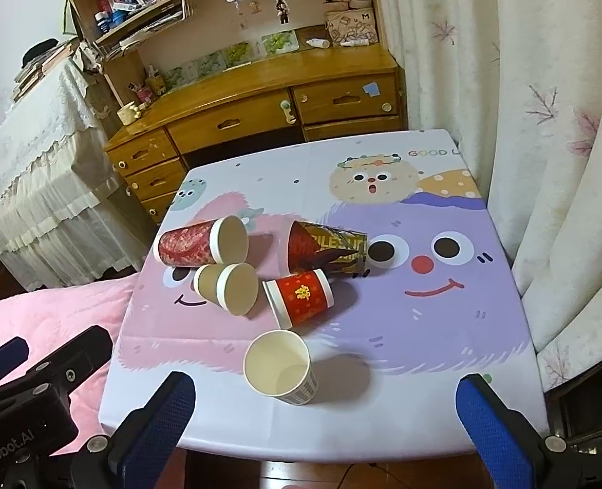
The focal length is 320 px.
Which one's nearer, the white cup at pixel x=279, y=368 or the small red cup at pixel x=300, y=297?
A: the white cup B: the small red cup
A
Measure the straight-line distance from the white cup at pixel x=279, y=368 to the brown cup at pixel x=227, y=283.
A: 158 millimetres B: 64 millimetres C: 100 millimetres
A
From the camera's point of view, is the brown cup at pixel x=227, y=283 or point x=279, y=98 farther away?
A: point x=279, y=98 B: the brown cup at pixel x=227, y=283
A
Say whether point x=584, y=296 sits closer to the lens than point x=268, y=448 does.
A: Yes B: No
A
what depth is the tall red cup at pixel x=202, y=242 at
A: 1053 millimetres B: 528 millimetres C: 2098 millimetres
B
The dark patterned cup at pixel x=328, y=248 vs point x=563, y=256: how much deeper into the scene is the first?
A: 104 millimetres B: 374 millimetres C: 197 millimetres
C
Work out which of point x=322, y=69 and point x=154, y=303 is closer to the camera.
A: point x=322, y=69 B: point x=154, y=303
B
